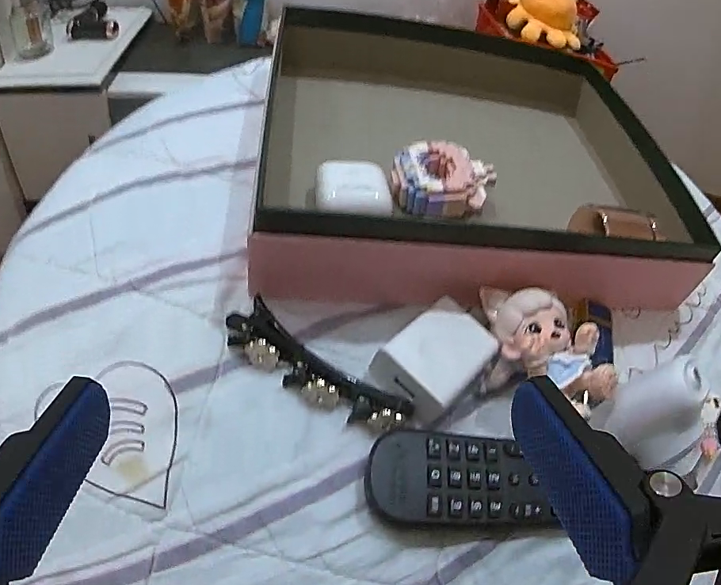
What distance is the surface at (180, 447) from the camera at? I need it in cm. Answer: 18
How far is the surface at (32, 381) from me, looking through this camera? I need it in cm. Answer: 18
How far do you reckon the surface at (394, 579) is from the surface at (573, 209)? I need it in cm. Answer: 27
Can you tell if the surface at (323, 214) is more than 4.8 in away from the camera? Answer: Yes
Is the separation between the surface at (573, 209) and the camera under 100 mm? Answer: No
